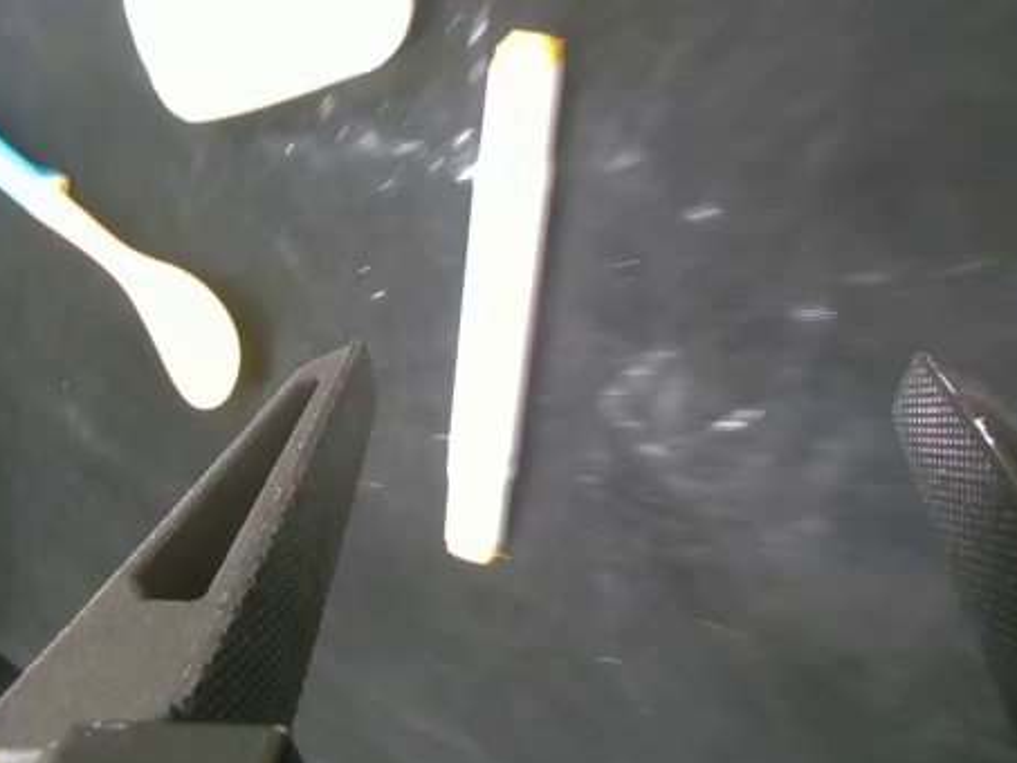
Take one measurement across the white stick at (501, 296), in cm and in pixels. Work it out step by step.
Real size ≈ 2.1 cm
Opposite edges: (463, 292), (535, 301)
Size in the image = √((535 − 463)² + (301 − 292)²) = 73 px
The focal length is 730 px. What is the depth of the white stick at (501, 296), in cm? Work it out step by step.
Depth = focal length × real size ÷ size in the image = 730 × 2.1 ÷ 73 = 21.0 cm
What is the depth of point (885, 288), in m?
0.175
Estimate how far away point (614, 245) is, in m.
0.196
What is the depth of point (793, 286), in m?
0.183
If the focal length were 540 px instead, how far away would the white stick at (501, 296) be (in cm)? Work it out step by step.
Depth = focal length × real size ÷ size in the image = 540 × 2.1 ÷ 73 = 15.5 cm
